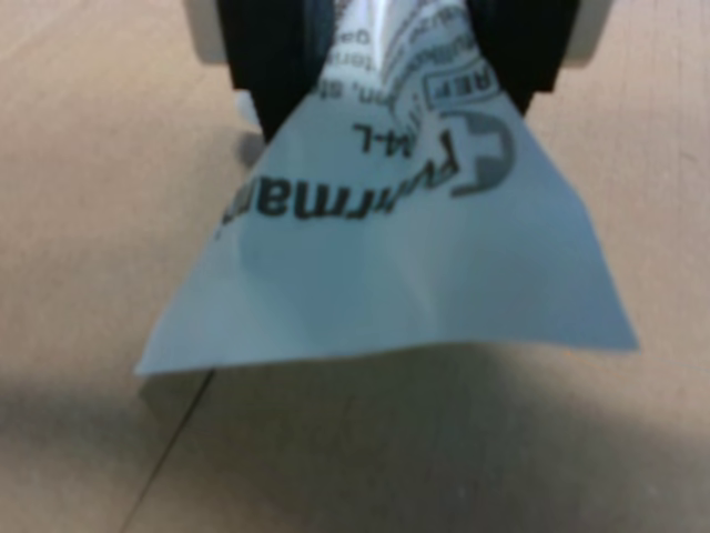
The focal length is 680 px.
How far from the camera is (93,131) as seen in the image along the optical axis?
0.445ft

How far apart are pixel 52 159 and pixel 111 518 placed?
0.237ft

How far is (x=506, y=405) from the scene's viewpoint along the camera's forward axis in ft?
0.33

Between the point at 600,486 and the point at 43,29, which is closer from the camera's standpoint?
the point at 600,486

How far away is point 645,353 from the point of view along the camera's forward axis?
10.9cm

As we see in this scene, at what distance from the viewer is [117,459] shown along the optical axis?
9.0 centimetres

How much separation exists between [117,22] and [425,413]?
0.12 m

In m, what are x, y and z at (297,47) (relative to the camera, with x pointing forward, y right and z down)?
(0.098, -0.009, -0.031)

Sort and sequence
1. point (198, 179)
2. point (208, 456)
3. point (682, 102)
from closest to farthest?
point (208, 456) < point (198, 179) < point (682, 102)

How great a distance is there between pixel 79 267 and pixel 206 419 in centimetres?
3.6

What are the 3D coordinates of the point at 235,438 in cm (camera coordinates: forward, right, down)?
(9.3, -1.7, 2.4)

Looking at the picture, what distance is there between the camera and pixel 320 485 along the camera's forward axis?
0.295 feet

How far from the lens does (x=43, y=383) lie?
0.10m

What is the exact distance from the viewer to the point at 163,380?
0.10 meters

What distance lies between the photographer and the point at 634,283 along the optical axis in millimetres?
118

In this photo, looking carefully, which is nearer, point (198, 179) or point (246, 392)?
point (246, 392)

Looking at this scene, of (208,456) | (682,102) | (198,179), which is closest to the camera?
(208,456)

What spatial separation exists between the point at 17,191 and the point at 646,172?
120mm

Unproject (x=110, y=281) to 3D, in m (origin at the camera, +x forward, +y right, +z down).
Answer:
(0.110, -0.039, 0.003)

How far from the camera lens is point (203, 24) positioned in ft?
0.32

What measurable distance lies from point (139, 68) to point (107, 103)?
0.01m

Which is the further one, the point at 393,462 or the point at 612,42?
the point at 612,42
